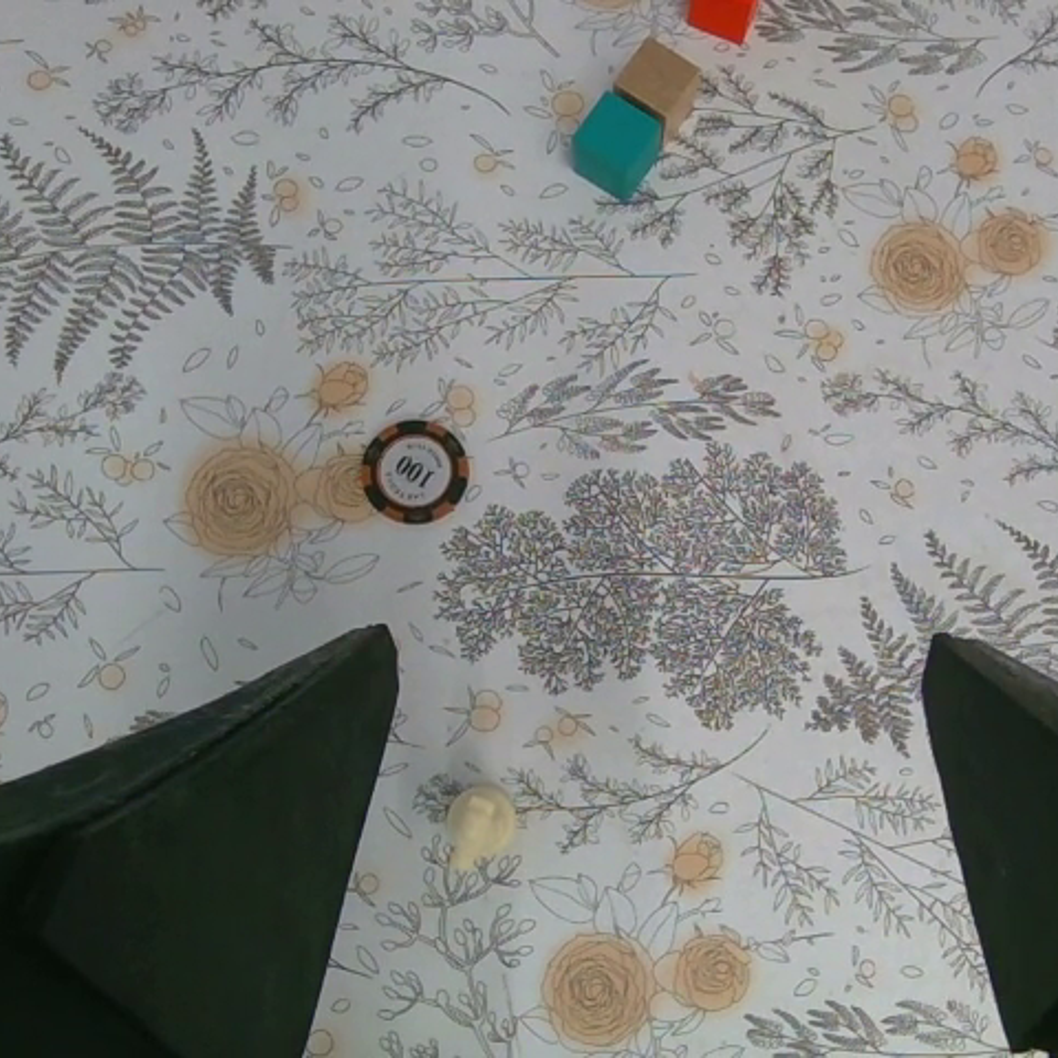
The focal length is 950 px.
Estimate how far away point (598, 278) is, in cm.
37.3
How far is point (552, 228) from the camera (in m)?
0.375
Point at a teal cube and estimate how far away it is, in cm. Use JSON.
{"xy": [618, 133], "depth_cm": 35.6}
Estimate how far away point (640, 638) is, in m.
0.353
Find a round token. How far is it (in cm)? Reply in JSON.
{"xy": [411, 457], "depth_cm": 35.6}
